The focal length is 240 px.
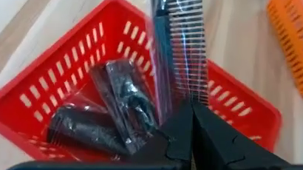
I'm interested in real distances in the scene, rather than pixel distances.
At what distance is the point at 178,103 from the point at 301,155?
23.3 cm

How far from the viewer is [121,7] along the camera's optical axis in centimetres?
22.1

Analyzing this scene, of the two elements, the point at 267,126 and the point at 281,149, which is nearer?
the point at 267,126

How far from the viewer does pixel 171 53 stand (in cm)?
10.9

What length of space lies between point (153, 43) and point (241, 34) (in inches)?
10.69

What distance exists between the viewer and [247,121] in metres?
0.21

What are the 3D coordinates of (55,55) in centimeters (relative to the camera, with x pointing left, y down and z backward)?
(7.3, -2.3, -18.5)

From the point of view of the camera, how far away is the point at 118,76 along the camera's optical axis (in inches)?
8.71

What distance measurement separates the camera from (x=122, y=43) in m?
0.24

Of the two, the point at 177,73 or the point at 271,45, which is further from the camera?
the point at 271,45

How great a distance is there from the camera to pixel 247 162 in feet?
0.18

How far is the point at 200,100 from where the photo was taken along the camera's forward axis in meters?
0.11

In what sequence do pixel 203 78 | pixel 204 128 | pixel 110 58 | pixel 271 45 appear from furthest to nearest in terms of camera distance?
pixel 271 45, pixel 110 58, pixel 203 78, pixel 204 128

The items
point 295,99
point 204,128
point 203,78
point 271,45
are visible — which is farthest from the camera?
point 271,45

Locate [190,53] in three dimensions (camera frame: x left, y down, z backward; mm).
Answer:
(-18, -14, -106)

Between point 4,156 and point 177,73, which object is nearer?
point 177,73

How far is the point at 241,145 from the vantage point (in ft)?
0.21

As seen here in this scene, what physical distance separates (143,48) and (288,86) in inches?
8.52

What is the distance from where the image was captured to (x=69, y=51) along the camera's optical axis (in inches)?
7.83

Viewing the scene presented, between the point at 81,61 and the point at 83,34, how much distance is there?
0.085ft

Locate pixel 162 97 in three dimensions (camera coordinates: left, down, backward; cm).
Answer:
(-0.6, 0.6, -11.5)

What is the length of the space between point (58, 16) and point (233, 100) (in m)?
0.22

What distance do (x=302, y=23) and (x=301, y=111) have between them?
0.12 meters
